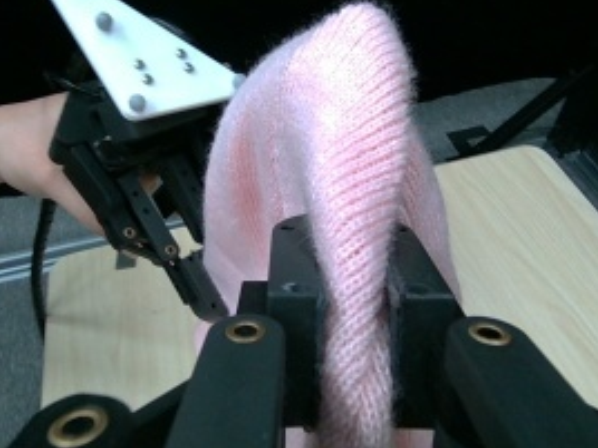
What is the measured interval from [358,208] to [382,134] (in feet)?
0.05

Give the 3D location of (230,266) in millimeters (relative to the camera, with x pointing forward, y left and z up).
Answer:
(177, 25, -15)

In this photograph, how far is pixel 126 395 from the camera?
0.44 m

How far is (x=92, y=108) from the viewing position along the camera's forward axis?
0.23 m

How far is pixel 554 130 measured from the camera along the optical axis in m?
1.46

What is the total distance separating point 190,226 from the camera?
26.6cm

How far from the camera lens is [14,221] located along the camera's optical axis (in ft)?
4.72

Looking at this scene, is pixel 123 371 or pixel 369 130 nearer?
pixel 369 130

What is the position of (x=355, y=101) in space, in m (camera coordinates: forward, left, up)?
(0.087, -0.010, 0.022)

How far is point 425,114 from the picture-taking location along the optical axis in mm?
1608

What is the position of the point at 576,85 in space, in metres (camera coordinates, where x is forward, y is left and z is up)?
(1.297, -0.740, 0.370)

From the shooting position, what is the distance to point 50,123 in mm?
259

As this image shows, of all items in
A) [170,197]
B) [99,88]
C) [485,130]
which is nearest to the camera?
[99,88]

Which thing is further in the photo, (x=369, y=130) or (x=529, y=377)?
(x=369, y=130)

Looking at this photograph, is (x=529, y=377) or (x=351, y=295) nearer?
(x=529, y=377)

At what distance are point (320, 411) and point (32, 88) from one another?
984 mm

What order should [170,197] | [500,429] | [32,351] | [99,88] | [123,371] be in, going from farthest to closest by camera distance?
[32,351] > [123,371] > [170,197] > [99,88] > [500,429]

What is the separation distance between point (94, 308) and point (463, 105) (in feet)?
4.76

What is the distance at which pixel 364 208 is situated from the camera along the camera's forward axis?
0.09m

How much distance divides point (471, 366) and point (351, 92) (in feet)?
0.17

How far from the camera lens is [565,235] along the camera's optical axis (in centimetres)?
51.7
